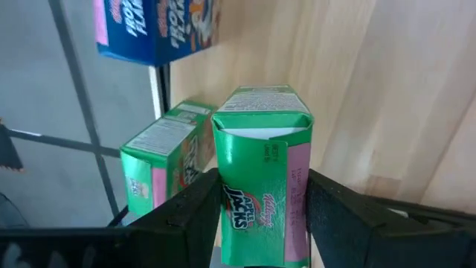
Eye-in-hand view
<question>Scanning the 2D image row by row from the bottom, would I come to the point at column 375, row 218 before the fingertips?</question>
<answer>yes</answer>
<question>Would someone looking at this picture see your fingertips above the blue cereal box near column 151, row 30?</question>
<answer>no</answer>
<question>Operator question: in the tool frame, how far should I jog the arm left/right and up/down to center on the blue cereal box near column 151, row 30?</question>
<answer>left by 6.3 cm, up by 6.6 cm</answer>
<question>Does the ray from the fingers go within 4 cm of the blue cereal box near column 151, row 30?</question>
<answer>no</answer>
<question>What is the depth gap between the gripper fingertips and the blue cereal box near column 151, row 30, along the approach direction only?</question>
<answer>5.7 cm</answer>
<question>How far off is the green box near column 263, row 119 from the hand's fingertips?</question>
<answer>3.2 cm</answer>
